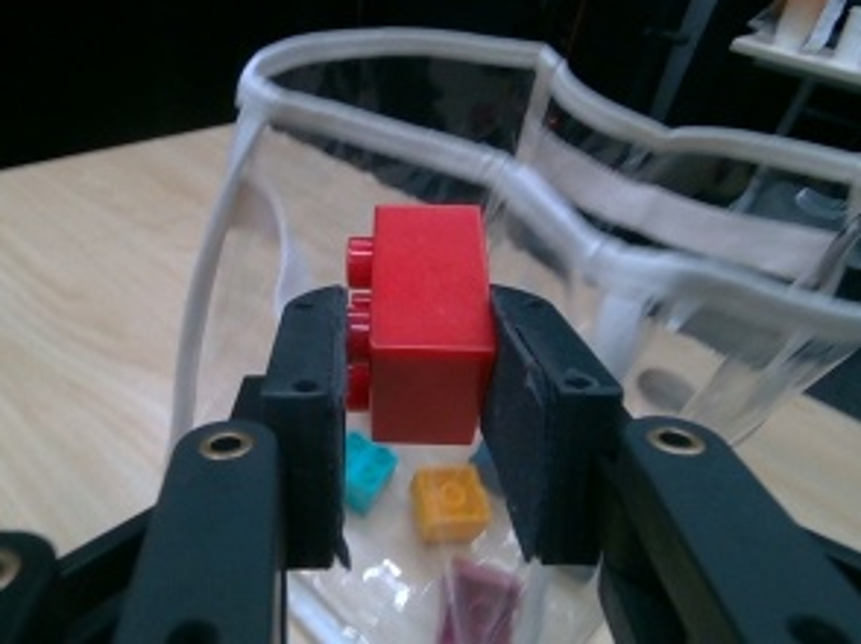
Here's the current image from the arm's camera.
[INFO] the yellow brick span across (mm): 37
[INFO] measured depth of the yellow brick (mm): 318
